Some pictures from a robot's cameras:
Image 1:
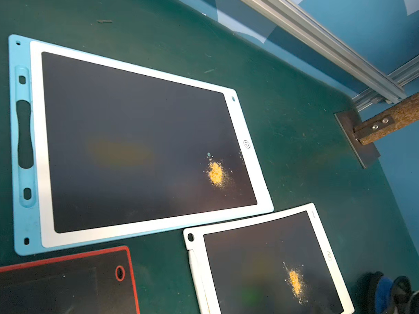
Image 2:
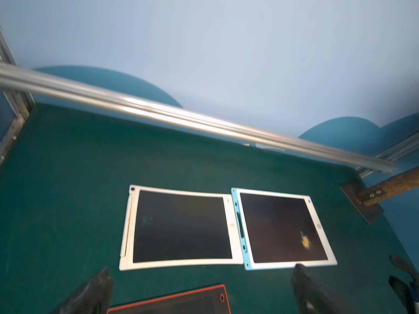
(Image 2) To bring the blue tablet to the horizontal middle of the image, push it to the left.
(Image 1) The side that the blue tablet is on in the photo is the left.
